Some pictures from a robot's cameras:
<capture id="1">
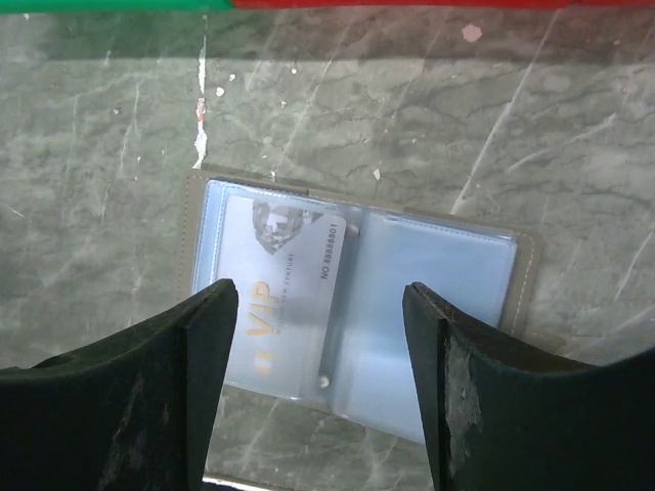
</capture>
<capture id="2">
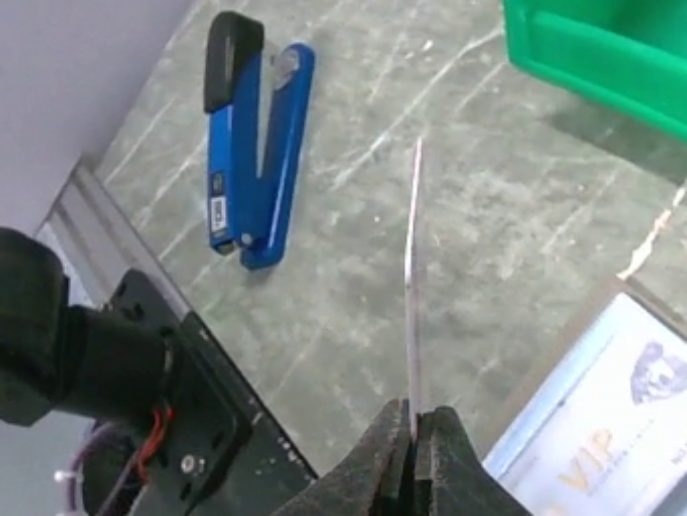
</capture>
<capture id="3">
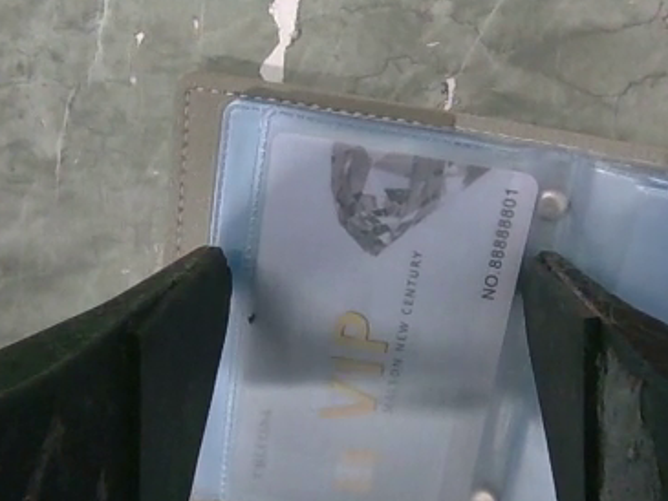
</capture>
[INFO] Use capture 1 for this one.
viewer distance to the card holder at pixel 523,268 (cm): 17
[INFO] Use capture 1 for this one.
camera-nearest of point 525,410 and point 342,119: point 525,410
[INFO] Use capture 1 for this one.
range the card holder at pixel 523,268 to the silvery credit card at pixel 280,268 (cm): 11
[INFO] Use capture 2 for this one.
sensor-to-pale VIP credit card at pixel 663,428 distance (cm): 26
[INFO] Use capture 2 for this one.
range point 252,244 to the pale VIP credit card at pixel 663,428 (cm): 28
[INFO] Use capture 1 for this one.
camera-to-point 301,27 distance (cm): 17
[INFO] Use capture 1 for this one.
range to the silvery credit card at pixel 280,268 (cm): 18
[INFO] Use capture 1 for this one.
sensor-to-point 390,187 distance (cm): 18
